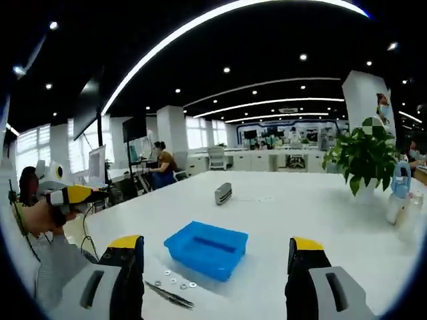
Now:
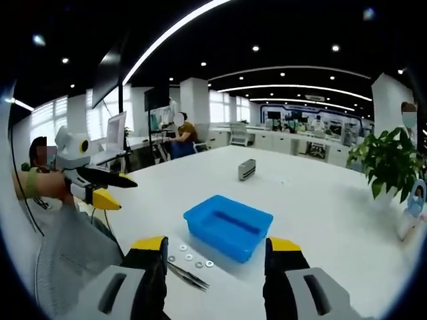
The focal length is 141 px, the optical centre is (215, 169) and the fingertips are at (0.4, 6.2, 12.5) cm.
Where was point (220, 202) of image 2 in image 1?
[197, 228]
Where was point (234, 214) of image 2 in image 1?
[211, 237]
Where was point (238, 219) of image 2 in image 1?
[215, 241]
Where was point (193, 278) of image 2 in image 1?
[179, 298]
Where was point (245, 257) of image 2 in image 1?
[226, 276]
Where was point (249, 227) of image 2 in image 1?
[227, 247]
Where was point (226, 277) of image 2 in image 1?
[209, 295]
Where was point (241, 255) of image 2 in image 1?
[221, 274]
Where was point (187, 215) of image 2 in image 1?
[167, 243]
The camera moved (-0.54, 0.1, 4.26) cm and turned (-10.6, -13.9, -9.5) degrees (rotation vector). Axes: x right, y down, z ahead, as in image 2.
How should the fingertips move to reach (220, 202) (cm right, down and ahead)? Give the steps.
In image 1: (197, 228)
Lens distortion: small
Corrected for the turn = (197, 228) rotated by (10.6, 13.9, 9.5) degrees = (225, 198)
Disparity in x = 225 − 220 = 5 px, too small to triangulate
Depth ≈ 36.4 cm
Right of the camera = (x − centre x) × depth / focal length = (220 − 215) × 36.4 / 141 = 1.3 cm
Down from the camera = (y − centre y) × depth / focal length = (202 − 169) × 36.4 / 141 = 8.5 cm
From the fingertips = (right, down, depth) − fingertips = (1.3, 8.5, 36.4) − (0.4, 6.2, 12.5) = (0.9, 2.3, 23.9) cm
Between the fingers? no
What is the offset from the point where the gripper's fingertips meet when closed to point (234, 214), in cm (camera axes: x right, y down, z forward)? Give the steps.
In image 1: (211, 237)
Lens distortion: small
Corrected for the turn = (211, 237) rotated by (10.6, 13.9, 9.5) degrees = (236, 209)
Disparity in y = 209 − 214 = -5 px, too small to triangulate
Depth ≈ 34.2 cm
Right of the camera ≈ 4.8 cm
Down from the camera ≈ 11.3 cm
From the fingertips = (right, down, depth) − fingertips = (4.8, 11.3, 34.2) − (0.4, 6.2, 12.5) = (4.4, 5.1, 21.7) cm
Between the fingers? no
